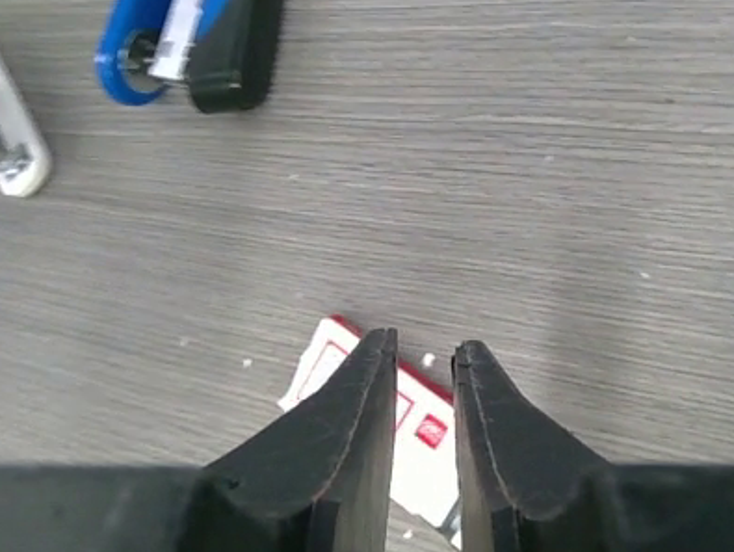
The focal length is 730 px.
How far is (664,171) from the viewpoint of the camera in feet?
0.759

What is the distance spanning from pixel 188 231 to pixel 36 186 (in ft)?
0.327

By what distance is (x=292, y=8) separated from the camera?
1.029 ft

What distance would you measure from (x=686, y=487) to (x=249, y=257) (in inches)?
11.12

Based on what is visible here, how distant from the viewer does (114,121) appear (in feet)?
1.169

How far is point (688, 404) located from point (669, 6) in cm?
13.3

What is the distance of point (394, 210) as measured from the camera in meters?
0.278

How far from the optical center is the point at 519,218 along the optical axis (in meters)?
0.254

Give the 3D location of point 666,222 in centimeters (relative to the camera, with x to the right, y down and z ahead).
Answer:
(9.8, -1.8, 22.9)

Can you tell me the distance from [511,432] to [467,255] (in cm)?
17.2

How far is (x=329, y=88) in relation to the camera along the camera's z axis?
29.9 centimetres

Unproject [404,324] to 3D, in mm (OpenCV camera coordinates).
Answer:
(14, 18, 270)

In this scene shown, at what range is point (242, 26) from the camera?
293 mm

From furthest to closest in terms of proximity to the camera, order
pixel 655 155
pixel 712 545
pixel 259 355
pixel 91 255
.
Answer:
pixel 91 255 > pixel 259 355 > pixel 655 155 > pixel 712 545

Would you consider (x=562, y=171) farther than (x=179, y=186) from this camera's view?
No

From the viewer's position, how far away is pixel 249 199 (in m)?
0.312

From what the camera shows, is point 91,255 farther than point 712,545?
Yes
